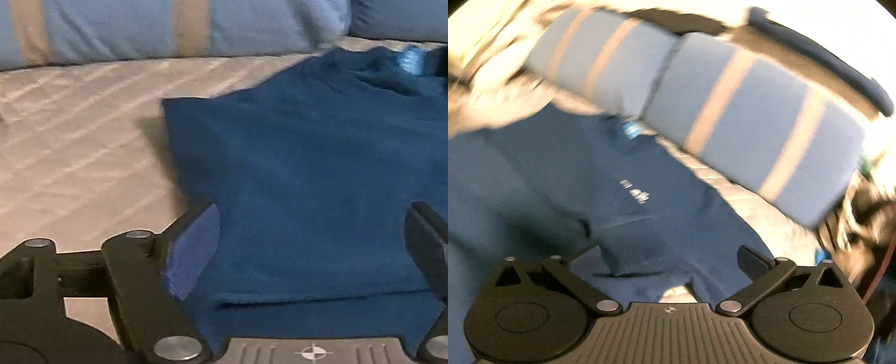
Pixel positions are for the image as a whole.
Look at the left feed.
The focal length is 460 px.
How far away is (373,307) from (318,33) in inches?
14.39

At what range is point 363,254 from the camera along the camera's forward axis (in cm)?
30.3

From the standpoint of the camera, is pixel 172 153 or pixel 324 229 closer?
pixel 324 229

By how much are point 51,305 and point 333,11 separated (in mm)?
516

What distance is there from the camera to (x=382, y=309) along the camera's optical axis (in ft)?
0.879

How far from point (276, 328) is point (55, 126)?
34.1cm

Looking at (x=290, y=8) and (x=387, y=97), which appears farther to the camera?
(x=290, y=8)

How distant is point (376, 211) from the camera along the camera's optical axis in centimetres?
33.3

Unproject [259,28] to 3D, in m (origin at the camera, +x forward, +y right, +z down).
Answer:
(0.522, 0.039, -0.179)

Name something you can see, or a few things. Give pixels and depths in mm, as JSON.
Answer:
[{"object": "bed", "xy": [69, 127], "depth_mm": 480}, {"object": "blue shirt", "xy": [379, 164], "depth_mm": 370}]

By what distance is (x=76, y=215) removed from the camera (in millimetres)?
389

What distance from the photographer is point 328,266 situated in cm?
29.6

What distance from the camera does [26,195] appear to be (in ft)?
1.336

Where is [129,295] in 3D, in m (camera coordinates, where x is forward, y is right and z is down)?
(0.081, -0.018, 0.021)

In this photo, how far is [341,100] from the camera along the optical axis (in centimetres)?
44.0

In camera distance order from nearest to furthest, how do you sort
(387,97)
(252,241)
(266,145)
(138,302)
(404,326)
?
(138,302) < (404,326) < (252,241) < (266,145) < (387,97)

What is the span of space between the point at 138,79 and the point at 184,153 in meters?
0.191

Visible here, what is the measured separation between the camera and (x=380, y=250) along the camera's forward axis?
0.999 feet
